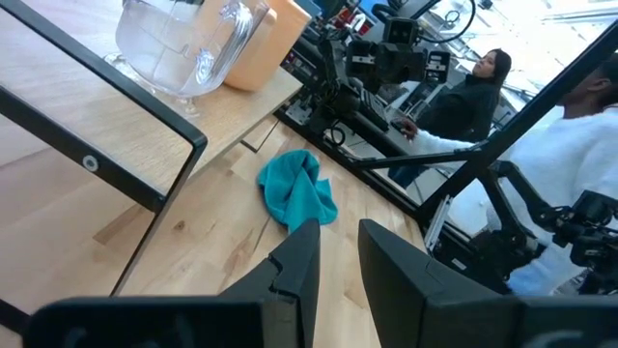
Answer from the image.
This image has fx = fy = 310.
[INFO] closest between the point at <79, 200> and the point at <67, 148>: point at <67, 148>
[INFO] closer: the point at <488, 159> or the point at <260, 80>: point at <260, 80>
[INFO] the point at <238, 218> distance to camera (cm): 38.7
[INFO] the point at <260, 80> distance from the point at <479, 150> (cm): 67.3
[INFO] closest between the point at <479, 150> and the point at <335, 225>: point at <335, 225>
